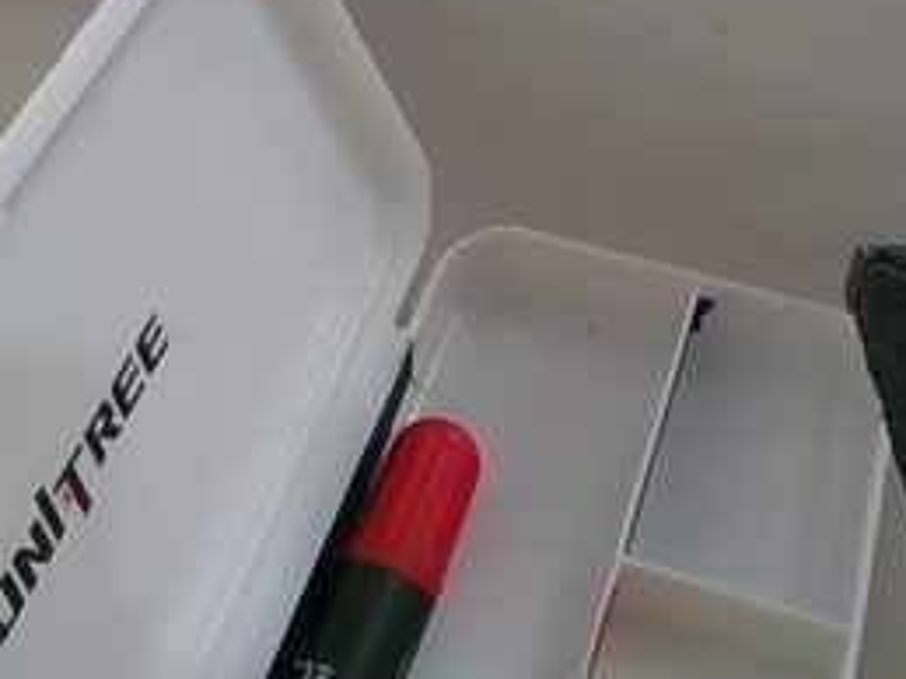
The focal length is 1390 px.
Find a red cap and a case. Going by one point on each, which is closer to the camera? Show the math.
Red cap: at (421, 491), depth ≈ 23.8 cm
Case: at (173, 334), depth ≈ 19.6 cm
Depths: 19.6 < 23.8
Answer: case
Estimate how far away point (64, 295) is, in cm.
17.5
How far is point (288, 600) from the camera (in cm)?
22.2
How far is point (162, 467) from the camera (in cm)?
19.5
